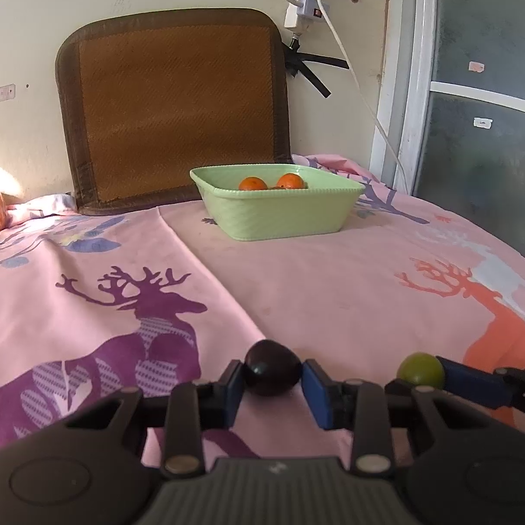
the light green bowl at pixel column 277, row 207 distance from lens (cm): 29.6
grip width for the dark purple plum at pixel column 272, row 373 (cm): 2.7
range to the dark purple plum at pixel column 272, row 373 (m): 0.144
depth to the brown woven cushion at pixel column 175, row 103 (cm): 43.4
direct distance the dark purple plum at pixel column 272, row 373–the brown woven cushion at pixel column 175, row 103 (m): 0.474
